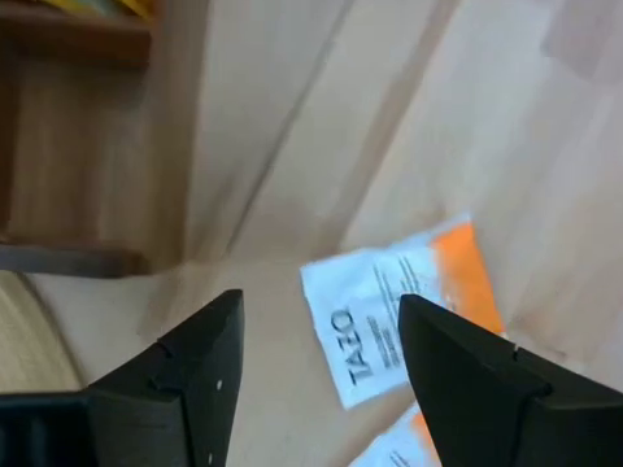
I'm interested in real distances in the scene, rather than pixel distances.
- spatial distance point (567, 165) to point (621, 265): 5.5 centimetres
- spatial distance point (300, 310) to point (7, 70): 16.0 centimetres
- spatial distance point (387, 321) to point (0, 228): 17.4 centimetres
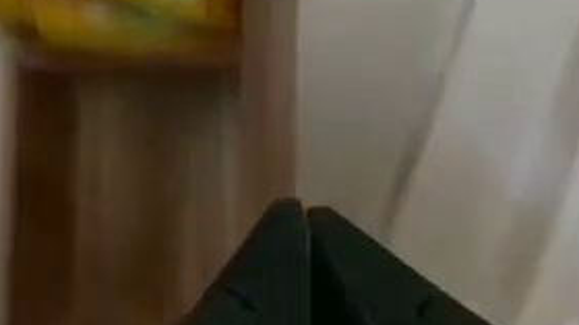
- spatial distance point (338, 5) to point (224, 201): 7.4 centimetres
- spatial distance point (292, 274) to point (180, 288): 14.7 centimetres
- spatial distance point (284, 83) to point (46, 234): 9.2 centimetres
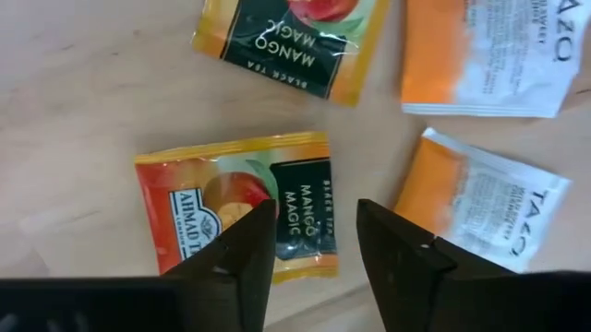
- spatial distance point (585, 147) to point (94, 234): 22.7 centimetres
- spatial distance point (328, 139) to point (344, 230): 4.2 centimetres
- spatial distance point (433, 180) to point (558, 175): 7.0 centimetres
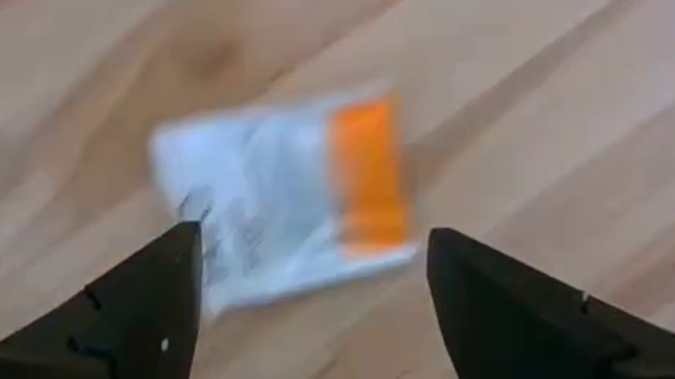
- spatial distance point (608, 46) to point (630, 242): 8.3 centimetres
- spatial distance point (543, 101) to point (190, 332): 16.0 centimetres
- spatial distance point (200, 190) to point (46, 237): 5.6 centimetres
